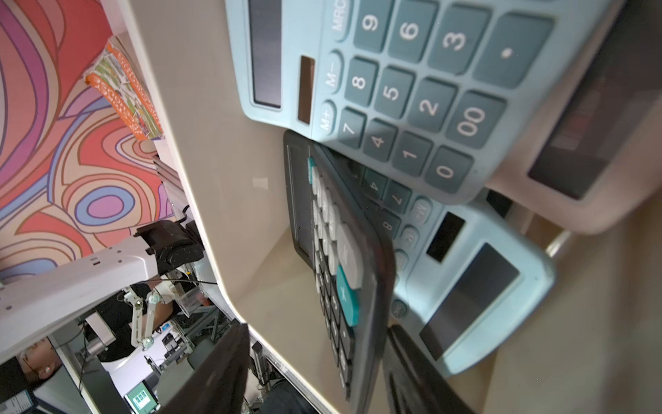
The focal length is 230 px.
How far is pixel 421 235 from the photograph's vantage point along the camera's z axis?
0.15 meters

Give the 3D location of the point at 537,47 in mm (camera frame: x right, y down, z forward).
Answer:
(71, -48, 75)

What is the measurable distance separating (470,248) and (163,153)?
652 mm

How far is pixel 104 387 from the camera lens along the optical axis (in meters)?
0.70

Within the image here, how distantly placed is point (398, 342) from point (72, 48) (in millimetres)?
726

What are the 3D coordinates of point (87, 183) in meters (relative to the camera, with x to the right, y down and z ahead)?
(-0.553, -0.053, 0.550)

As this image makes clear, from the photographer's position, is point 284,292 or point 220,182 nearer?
point 220,182

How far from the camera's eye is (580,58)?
7.5 centimetres

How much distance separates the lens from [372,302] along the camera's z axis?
7.5 centimetres

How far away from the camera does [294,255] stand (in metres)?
0.24

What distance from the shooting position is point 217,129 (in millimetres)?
147

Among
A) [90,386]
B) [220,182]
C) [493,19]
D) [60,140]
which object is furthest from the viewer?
[90,386]

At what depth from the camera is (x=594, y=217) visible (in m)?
0.08

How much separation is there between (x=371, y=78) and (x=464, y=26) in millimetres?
38

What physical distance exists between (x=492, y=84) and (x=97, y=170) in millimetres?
762

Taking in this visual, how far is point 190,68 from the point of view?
0.408 feet

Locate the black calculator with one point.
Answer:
[341, 269]

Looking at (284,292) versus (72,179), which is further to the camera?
(72,179)

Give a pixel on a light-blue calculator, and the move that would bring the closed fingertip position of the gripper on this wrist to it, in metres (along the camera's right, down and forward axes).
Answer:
(394, 89), offset (0.033, -0.100, 0.010)
